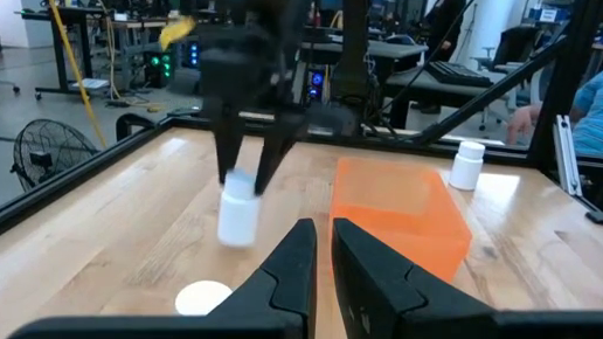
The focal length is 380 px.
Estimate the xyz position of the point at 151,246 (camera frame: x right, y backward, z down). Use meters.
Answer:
(-0.159, -0.393, 0.081)

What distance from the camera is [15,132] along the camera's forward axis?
115.28 inches

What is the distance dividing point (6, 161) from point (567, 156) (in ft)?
9.823

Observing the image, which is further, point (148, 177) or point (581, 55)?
point (581, 55)

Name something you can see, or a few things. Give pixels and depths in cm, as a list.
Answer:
- held bottle (236,206): 37.5 cm

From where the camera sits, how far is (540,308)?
361mm

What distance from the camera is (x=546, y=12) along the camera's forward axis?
380.1 centimetres

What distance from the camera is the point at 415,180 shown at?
0.490 meters

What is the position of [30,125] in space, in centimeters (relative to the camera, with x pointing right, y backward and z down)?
(-118.3, -158.7, -19.1)

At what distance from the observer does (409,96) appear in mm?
1209

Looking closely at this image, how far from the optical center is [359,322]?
8.1 cm

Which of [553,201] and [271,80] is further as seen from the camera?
[553,201]

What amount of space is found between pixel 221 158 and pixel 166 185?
193 mm

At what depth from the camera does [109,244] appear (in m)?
0.388

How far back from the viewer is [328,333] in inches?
12.15

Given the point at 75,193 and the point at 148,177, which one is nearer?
the point at 75,193

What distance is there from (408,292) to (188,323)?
0.042 metres

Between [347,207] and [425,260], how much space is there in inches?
6.99
